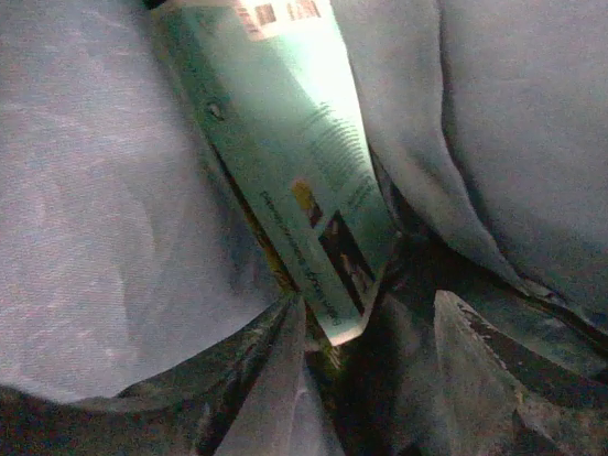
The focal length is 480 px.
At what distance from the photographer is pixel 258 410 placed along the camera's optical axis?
90 millimetres

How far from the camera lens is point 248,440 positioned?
8.4 centimetres

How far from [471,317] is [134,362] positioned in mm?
93

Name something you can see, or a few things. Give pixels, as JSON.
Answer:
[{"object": "student bag", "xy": [43, 203]}, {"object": "green booklet", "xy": [302, 160]}]

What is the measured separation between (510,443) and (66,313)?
0.356 ft

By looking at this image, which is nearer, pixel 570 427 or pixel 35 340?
pixel 570 427

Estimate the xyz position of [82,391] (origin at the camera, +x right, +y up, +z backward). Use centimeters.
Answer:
(-5.6, -4.2, -13.0)

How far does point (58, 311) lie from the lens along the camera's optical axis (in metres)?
0.125

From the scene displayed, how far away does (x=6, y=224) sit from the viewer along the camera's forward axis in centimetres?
12.1

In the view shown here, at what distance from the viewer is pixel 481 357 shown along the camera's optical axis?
0.276 ft

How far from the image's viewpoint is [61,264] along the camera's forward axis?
4.99 inches

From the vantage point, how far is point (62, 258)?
127 mm

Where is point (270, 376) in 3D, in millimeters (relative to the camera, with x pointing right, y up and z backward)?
(-7, -31, -100)

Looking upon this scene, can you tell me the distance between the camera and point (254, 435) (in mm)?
88

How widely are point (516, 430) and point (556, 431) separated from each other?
15 mm

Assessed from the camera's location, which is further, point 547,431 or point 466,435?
point 466,435

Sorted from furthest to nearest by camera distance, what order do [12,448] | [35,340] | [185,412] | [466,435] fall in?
[35,340] > [466,435] > [185,412] > [12,448]
